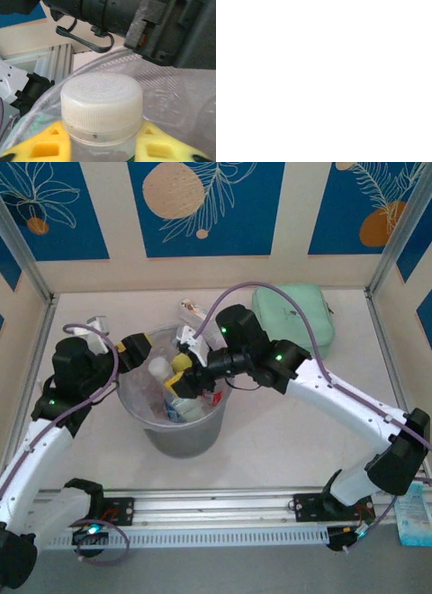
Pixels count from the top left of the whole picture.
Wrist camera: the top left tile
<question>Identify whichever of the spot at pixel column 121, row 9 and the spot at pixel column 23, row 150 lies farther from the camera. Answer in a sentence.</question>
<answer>The spot at pixel column 121, row 9 is more distant.</answer>
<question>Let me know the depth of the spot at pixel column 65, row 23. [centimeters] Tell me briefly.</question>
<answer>59.7cm, roughly.</answer>
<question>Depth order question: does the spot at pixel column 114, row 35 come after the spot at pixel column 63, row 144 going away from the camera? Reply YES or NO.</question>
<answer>YES</answer>
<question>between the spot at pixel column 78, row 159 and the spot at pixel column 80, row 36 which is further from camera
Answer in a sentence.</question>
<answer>I think the spot at pixel column 80, row 36.</answer>
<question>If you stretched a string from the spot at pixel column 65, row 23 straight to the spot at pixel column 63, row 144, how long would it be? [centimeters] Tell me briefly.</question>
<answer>Approximately 58.7cm.</answer>
